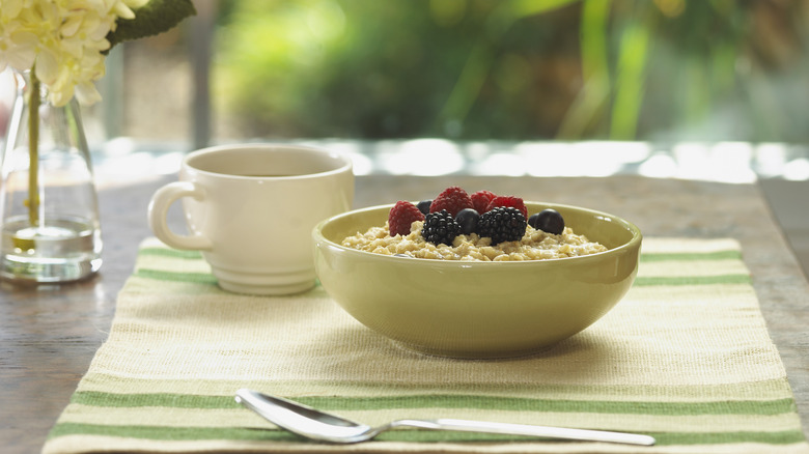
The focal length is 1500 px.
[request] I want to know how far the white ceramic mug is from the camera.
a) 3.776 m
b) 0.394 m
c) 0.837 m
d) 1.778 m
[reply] c
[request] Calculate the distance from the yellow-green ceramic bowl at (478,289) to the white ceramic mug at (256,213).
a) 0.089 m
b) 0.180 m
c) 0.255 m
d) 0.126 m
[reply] b
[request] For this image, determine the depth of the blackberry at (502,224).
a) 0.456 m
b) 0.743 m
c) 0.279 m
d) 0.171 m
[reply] b
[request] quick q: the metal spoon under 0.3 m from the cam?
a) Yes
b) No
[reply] b
